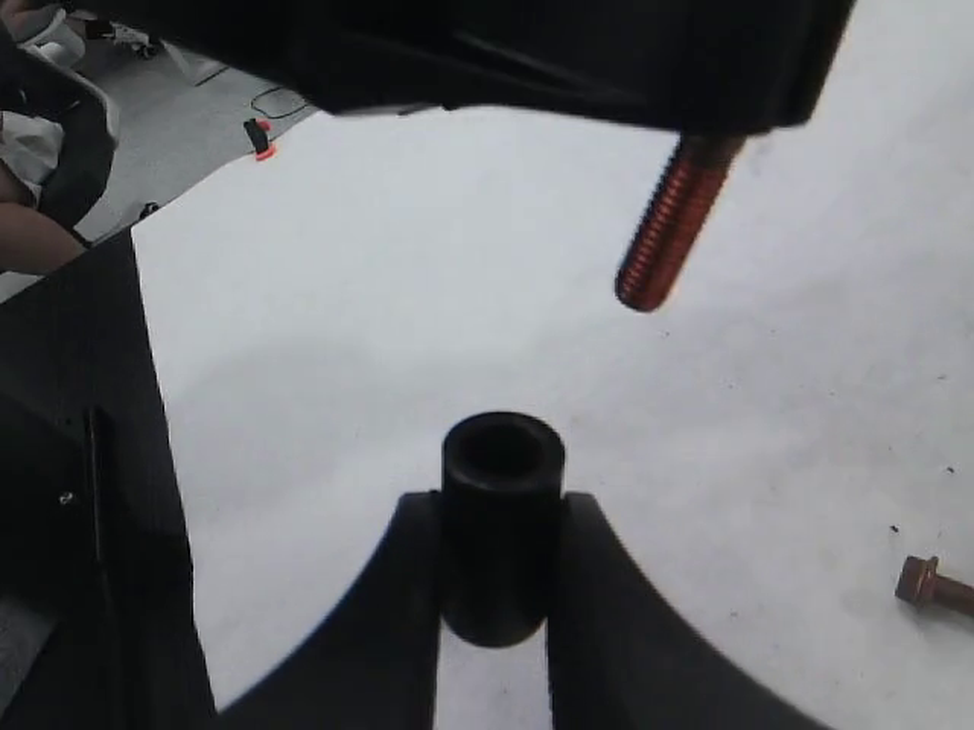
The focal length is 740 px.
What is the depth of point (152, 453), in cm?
45.9
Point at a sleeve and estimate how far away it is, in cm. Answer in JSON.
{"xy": [502, 458], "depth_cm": 10.9}
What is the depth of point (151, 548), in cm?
41.1
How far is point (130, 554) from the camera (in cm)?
41.2
